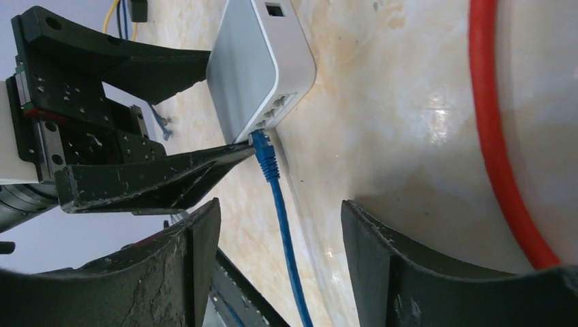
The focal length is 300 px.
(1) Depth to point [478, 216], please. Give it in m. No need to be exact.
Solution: Close to 0.09 m.
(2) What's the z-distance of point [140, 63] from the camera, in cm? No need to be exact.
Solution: Point [140, 63] sits about 20 cm away.
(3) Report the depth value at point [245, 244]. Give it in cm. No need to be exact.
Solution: Close to 31 cm.
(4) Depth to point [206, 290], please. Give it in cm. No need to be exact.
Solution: I'd say 12 cm.
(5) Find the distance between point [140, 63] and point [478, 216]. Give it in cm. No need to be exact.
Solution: Estimated: 21 cm.
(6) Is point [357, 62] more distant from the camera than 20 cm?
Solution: No
